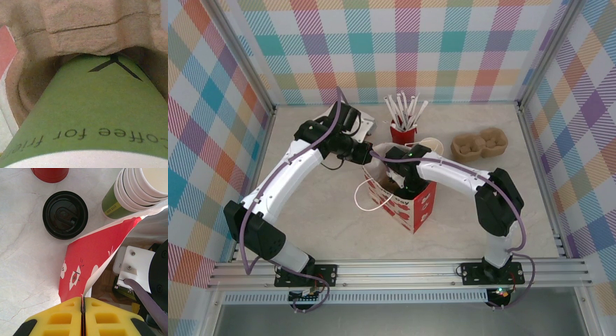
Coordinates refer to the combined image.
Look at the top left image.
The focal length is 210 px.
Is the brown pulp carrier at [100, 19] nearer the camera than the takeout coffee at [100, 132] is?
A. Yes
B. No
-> B
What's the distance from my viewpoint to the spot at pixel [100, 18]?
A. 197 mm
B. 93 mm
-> B
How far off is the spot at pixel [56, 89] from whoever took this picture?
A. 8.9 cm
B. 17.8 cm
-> A
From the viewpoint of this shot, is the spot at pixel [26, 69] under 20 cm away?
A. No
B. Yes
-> B
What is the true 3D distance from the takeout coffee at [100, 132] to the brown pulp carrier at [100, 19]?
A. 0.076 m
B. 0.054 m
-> B
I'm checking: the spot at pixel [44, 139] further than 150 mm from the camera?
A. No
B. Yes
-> A
